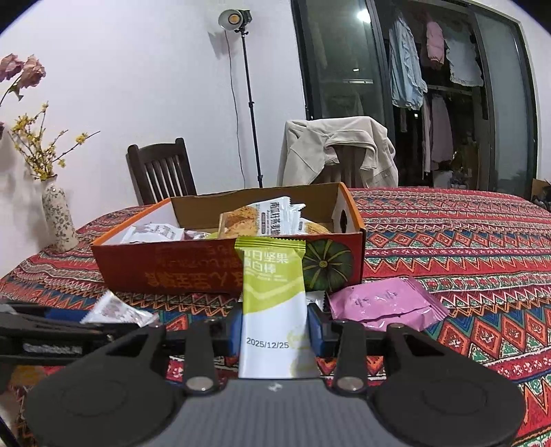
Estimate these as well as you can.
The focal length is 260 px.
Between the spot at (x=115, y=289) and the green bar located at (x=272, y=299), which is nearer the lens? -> green bar located at (x=272, y=299)
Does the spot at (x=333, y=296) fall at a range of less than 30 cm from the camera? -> yes
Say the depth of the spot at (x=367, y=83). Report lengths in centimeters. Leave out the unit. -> 165.9
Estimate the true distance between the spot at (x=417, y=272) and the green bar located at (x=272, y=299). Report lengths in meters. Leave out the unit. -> 0.210
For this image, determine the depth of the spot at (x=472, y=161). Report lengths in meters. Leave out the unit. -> 2.768
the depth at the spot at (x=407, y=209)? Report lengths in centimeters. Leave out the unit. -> 47.5
